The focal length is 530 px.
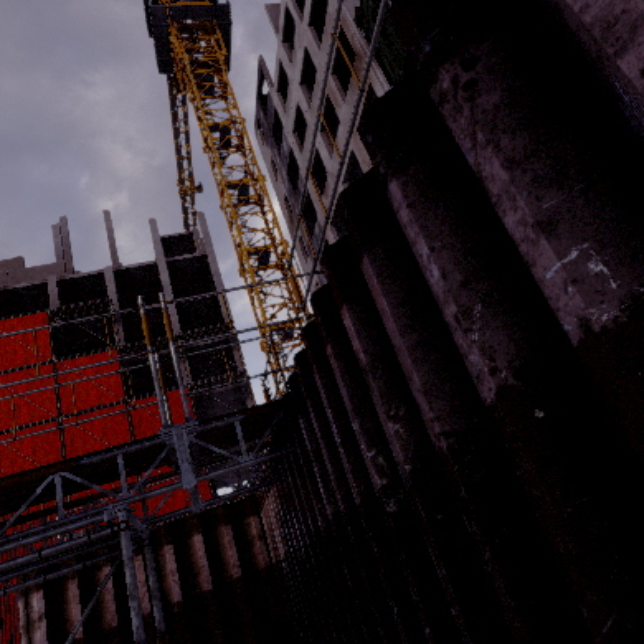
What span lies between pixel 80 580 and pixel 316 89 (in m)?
26.7

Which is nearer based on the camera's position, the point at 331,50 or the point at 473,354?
the point at 473,354

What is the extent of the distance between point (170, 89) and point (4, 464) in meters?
41.1

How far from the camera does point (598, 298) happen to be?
45.5 inches

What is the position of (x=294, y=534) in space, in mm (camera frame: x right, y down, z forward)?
(-310, 2509, 6511)

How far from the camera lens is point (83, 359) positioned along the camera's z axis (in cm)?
3719

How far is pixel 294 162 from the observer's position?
127ft

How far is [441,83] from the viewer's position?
4.90 ft

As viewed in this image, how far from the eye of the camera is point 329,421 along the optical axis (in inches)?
157

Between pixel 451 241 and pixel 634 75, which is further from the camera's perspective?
pixel 451 241

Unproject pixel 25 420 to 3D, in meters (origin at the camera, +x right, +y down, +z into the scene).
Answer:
(-18.58, 6.10, 35.00)

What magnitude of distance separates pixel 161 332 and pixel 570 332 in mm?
46293

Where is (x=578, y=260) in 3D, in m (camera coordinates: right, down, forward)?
(0.60, -0.14, 1.19)

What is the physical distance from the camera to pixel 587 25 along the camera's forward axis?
981 millimetres

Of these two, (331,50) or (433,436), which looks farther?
(331,50)

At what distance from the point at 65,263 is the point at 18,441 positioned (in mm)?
18288

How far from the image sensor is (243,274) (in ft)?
105

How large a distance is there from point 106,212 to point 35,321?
19.8 metres

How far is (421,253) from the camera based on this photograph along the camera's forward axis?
6.08 ft

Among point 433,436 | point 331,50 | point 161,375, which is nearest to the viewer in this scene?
point 433,436

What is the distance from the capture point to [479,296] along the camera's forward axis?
1672 millimetres

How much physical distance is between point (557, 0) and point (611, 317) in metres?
0.70

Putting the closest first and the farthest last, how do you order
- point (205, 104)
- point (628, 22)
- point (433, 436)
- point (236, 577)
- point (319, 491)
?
point (628, 22)
point (433, 436)
point (319, 491)
point (236, 577)
point (205, 104)
